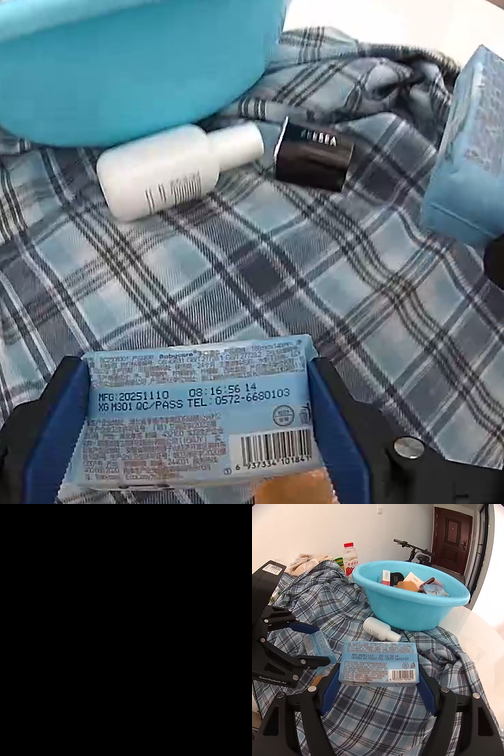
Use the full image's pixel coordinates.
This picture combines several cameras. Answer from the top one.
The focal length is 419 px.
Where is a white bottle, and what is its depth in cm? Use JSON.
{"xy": [170, 176], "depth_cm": 20.6}
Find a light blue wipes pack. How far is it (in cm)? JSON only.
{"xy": [197, 411], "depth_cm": 10.7}
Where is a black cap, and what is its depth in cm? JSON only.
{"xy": [313, 159], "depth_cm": 21.3}
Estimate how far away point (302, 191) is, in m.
0.227
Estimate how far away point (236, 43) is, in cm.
19.4
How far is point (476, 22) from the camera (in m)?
0.340
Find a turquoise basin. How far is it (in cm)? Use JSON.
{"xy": [95, 88], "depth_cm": 18.5}
